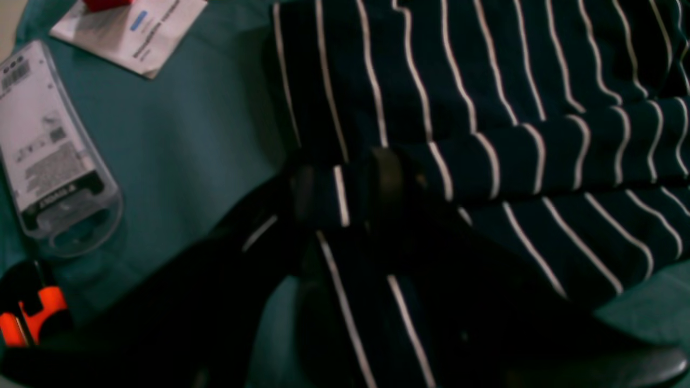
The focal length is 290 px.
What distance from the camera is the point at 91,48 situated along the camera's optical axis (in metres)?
0.195

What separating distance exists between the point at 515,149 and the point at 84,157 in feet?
0.766

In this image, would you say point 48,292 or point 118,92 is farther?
point 118,92

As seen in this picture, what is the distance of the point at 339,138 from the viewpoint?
167mm

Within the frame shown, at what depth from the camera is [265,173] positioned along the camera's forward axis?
0.584 feet

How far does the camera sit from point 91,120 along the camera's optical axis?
183mm

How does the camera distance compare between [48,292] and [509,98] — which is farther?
[509,98]

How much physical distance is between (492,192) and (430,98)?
0.064 metres

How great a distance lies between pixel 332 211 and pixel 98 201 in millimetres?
130

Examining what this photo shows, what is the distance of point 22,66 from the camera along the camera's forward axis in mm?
173

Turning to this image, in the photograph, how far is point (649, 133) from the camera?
0.161m

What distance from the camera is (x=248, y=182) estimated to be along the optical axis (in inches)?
6.94

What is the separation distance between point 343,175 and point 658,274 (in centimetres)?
19.7

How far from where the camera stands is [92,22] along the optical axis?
0.201 metres

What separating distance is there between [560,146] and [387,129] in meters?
0.093

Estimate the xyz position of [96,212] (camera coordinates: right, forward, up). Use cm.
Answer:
(-13.9, 15.9, -0.9)

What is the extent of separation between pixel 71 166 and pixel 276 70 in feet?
0.424

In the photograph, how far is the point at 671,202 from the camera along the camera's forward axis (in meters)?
0.167

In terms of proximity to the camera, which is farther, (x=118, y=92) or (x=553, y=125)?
(x=118, y=92)

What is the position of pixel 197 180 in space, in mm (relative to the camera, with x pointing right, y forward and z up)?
(-92, 175, 10)

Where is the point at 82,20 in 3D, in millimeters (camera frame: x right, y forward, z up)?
(-189, 202, 125)
